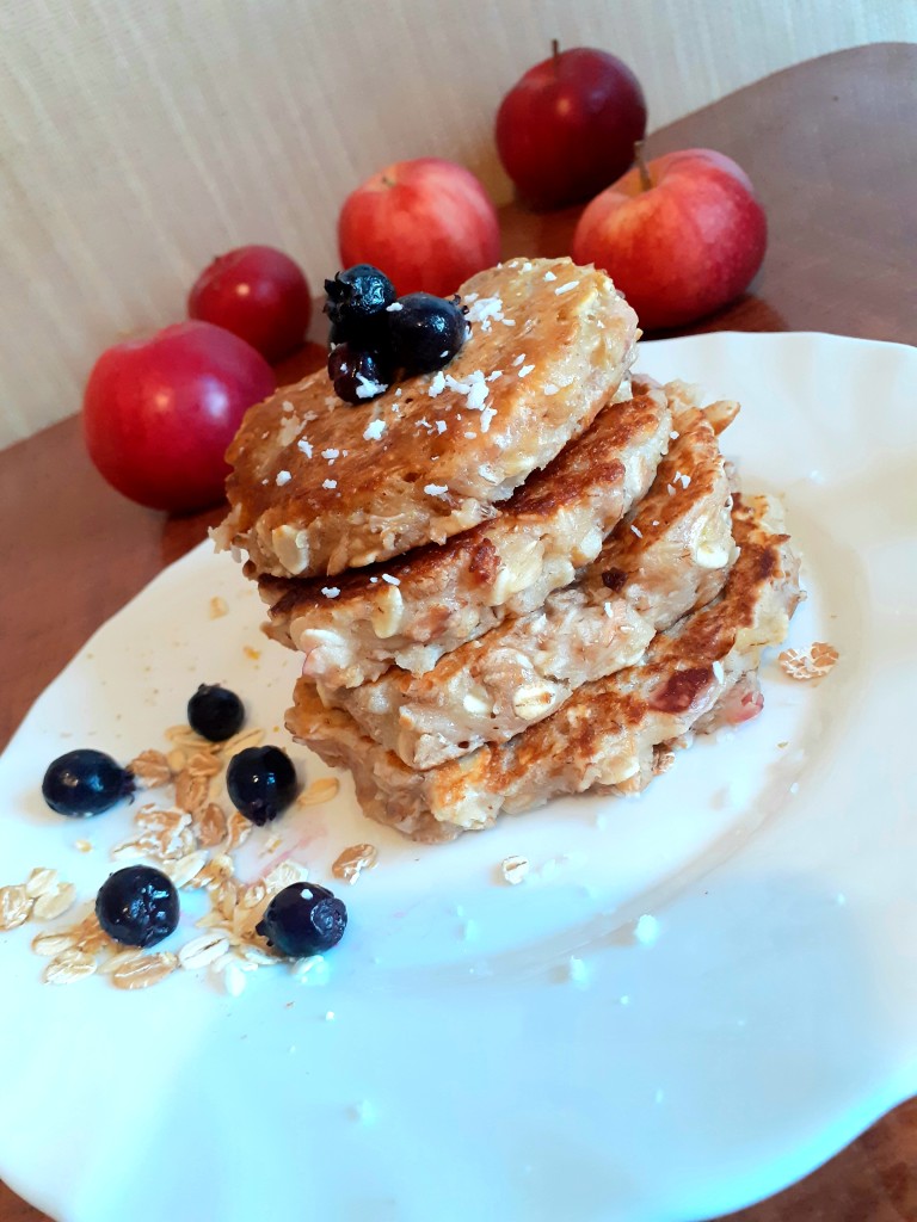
1. Give me the width of the stack of pancakes, please.
(1) 0.134 m (2) 0.081 m (3) 0.049 m (4) 0.222 m
2
2. Pick the nearer of the red apple at (675, 235) and the pancake at (592, 714).
(1) the red apple (2) the pancake
2
3. Does the red apple at (675, 235) measure wider than 0.03 m across?
(1) No (2) Yes
2
4. Which is more close to camera, the blueberry at (85, 783) or the stack of pancakes?
(1) the stack of pancakes (2) the blueberry
1
5. What's the camera depth reading for the top pancake at (430, 427)?
(1) 0.130 m (2) 0.212 m
2
6. Determine whether the blueberry at (85, 783) is narrower than 0.022 m.
(1) No (2) Yes
2
